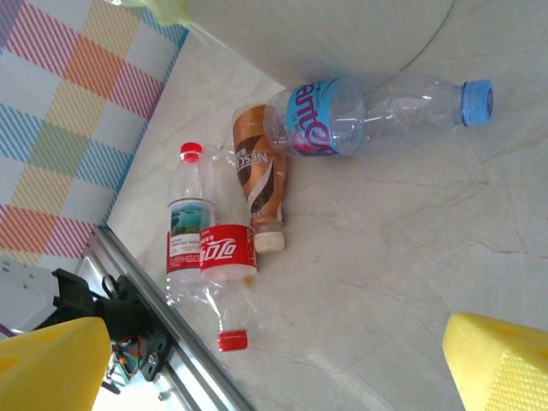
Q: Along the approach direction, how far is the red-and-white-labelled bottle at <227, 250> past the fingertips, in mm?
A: roughly 227 millimeters
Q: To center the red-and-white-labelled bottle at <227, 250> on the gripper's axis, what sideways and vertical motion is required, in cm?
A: 4.7 centimeters to the left, then 12.3 centimeters down
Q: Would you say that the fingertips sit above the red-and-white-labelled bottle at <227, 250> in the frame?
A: no
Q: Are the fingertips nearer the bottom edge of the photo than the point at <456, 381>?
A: no
